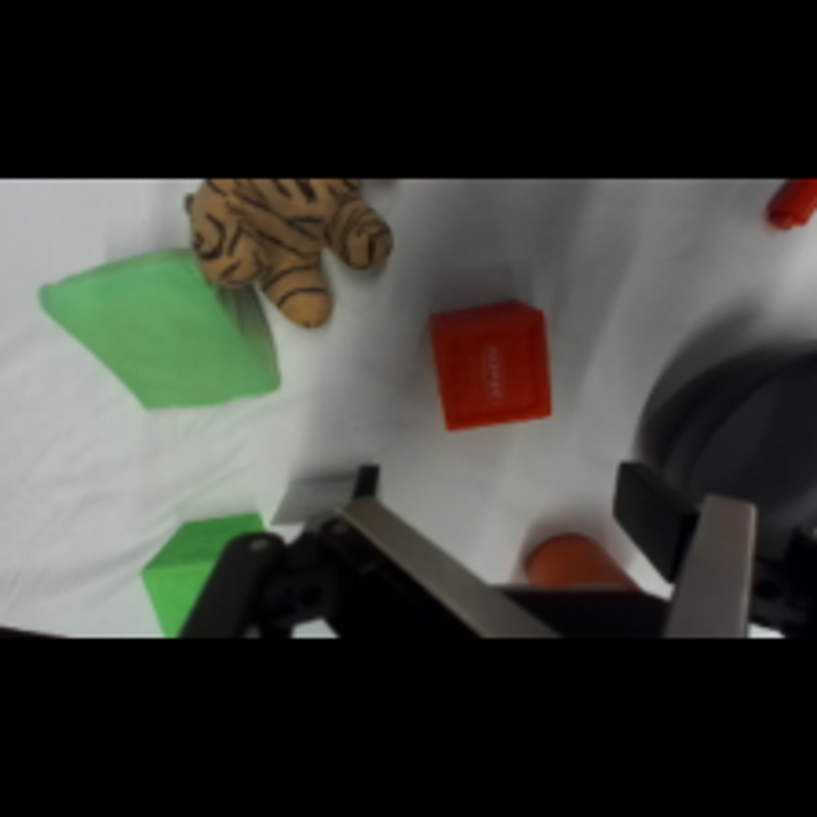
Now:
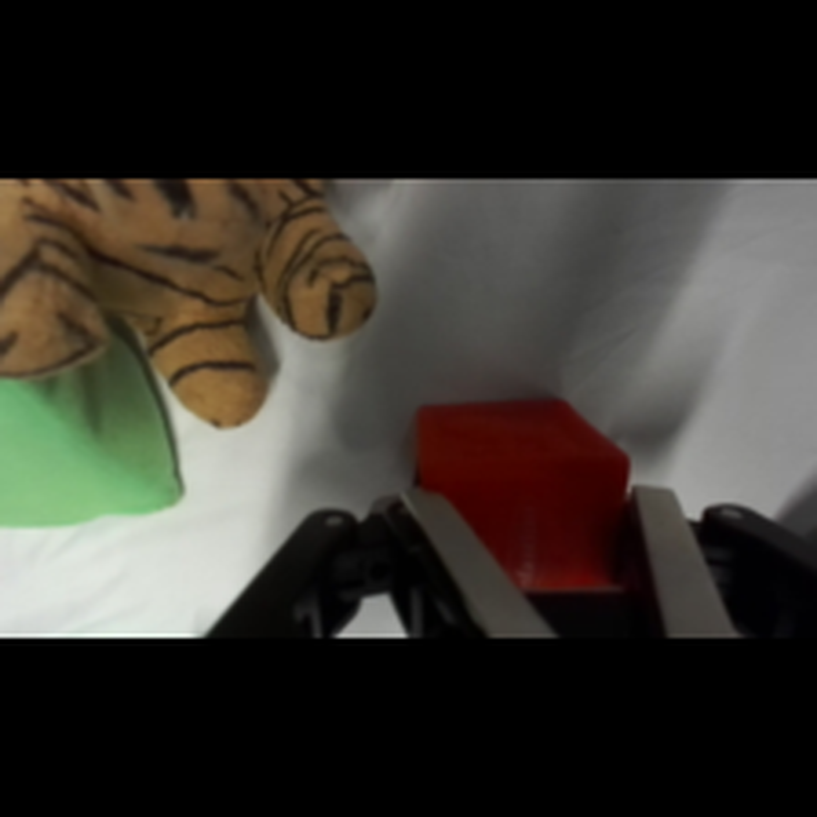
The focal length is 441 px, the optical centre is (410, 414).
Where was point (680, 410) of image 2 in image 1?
[586, 306]
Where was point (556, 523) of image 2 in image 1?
[498, 357]
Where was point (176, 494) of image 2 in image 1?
[277, 382]
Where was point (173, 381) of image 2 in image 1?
[280, 303]
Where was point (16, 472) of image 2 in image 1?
[199, 359]
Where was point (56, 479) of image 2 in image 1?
[218, 364]
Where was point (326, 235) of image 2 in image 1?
[364, 210]
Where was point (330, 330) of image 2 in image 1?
[369, 261]
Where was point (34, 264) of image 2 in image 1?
[242, 231]
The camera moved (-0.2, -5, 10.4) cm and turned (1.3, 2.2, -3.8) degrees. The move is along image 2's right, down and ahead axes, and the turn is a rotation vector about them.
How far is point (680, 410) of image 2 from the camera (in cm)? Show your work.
Same point in image 1: (586, 306)
Lens distortion: small
With the camera's turn undone = (586, 306) rotated by (-1.3, -2.2, 3.8) degrees = (572, 329)
Disparity in x = 572 - 680 = -108 px
Pixels from centre = 572 - 410 = 162 px
Depth = (focal length × move right - pixels from centre × move ahead) / disparity = (441 × (-0.2) - 162 × 10.4) / (-108) = (-88.2 - 1684.8) / (-108) = -1773 / (-108) = 16.4 cm
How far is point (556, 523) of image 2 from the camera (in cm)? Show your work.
Same point in image 1: (498, 357)
Lens distortion: small
With the camera's turn undone = (498, 357) rotated by (-1.3, -2.2, 3.8) degrees = (484, 373)
Disparity in y = 373 - 523 = -150 px
Pixels from centre = 373 - 414 = -41 px
Depth = (focal length × move down - pixels from centre × move ahead) / disparity = (441 × (-5) - (-41) × 10.4) / (-150) = (-2205 - (-426.4)) / (-150) = -1778.6 / (-150) = 11.9 cm
